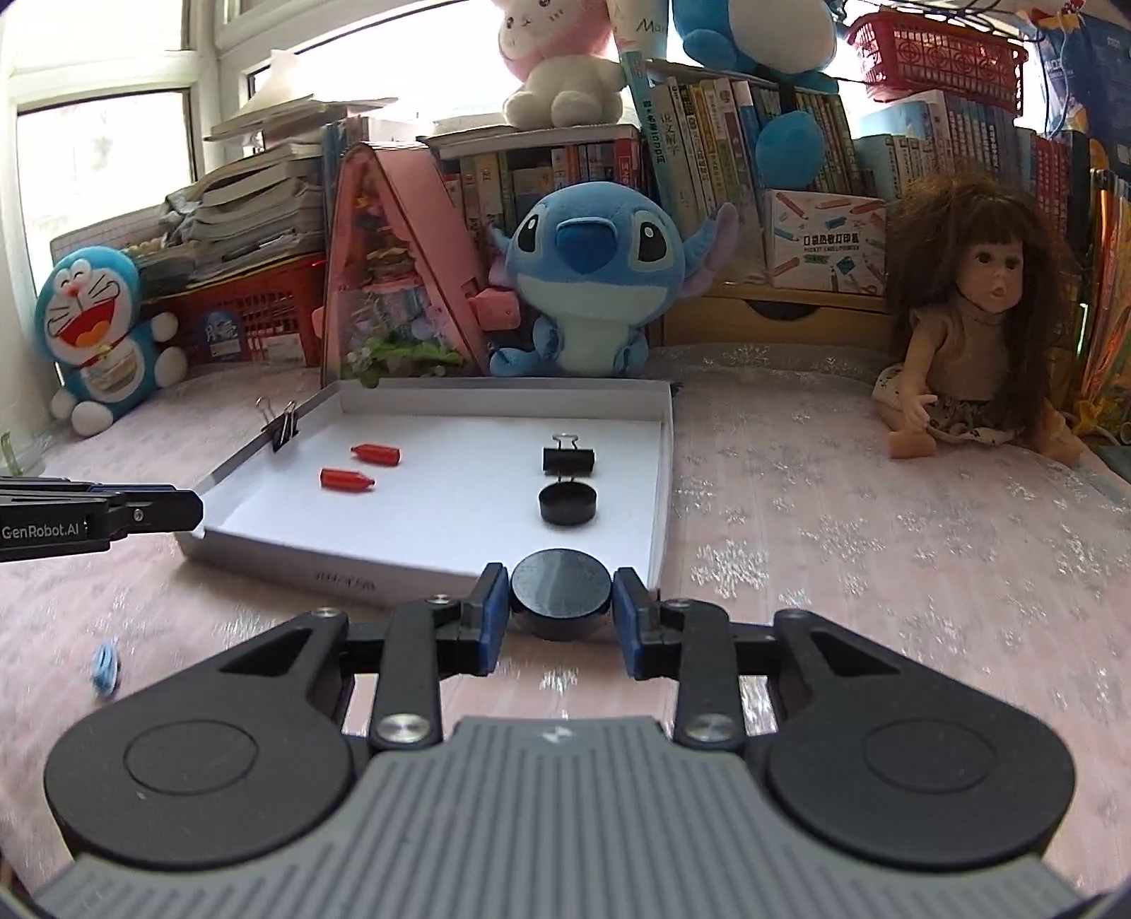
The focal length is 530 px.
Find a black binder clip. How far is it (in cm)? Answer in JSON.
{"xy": [563, 461], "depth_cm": 34.7}
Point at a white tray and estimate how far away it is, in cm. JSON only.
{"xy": [457, 508], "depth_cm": 32.3}
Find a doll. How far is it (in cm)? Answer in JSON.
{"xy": [975, 266], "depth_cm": 29.7}
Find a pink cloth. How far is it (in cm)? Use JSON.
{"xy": [983, 563], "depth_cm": 23.2}
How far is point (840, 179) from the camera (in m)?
0.435
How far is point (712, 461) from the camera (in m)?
0.354
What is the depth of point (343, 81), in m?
0.515
